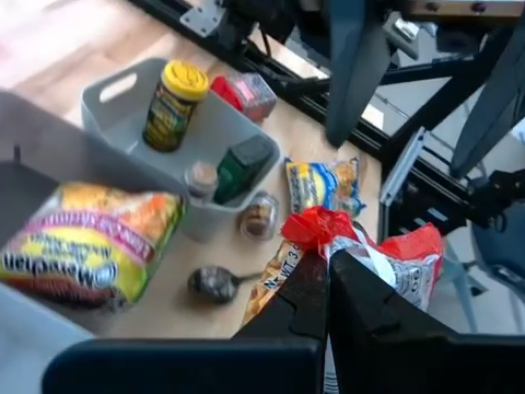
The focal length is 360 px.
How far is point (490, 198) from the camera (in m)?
0.711
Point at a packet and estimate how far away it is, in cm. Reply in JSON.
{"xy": [82, 255], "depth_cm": 26.7}
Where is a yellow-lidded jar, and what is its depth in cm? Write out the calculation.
Pixel: (182, 87)
Edge pixels: (154, 96), (191, 115)
Span in pixels = √((191 - 154)² + (115 - 96)²) = 42 px
Actual span ≈ 4.5 cm
Depth = focal length · actual span / span in pixels = 360 · 4.5 / 42 = 38.6 cm
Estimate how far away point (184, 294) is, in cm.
35.8
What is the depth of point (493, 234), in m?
1.467
